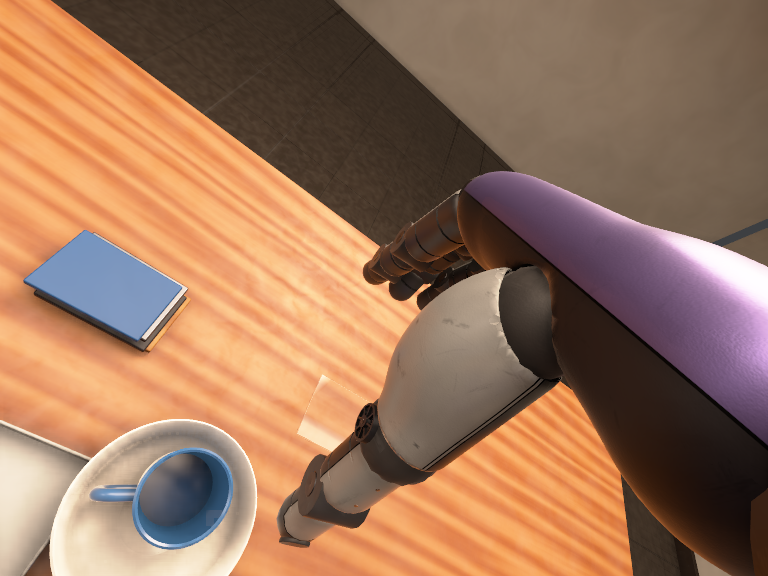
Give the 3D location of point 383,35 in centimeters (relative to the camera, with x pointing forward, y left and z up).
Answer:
(319.3, 0.4, 208.6)

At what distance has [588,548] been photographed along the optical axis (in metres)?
0.794

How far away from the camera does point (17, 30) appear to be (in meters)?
0.568

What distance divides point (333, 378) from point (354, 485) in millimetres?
458

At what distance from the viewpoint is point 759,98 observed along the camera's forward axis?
2.833 metres

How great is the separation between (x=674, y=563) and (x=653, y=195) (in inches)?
113.94

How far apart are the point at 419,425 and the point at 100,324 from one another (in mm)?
469

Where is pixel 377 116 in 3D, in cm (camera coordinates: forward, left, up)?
(273.8, 4.6, 121.5)

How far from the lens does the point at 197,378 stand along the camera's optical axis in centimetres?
50.8

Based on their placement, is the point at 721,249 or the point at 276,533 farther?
the point at 276,533

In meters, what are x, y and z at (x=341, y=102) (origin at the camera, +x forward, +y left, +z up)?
(2.556, 0.281, 1.227)

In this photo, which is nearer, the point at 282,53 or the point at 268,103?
the point at 268,103

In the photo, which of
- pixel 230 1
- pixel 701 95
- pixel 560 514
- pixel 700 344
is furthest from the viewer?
pixel 701 95

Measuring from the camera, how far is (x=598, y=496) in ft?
2.905

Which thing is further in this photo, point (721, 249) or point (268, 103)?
point (268, 103)

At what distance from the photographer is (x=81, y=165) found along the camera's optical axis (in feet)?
1.767

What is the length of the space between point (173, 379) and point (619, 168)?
13.055 feet

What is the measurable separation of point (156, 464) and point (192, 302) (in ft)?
0.802

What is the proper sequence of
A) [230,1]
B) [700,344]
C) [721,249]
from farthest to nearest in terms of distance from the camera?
1. [230,1]
2. [721,249]
3. [700,344]

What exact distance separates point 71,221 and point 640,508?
329.8cm

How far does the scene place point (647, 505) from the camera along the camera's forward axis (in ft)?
0.308

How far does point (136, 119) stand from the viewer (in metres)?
0.618

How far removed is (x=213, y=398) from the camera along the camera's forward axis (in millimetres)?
508
